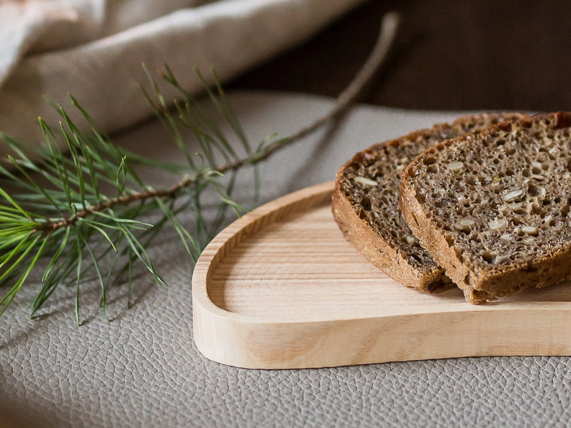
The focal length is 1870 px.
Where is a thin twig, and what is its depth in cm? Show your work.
Pixel: (250, 157)
Edge pixels: (44, 231), (397, 29)
Size in the image = √((397 - 44)² + (231 - 29)²) = 407 px
Physical size ≈ 17.2 cm
Distance from the camera = focal length × physical size / size in the image = 1870 × 17.2 / 407 = 79.0 cm
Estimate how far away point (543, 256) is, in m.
0.665
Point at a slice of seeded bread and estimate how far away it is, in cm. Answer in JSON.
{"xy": [531, 202], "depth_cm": 69.0}
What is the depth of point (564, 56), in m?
0.858
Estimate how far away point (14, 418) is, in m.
0.645
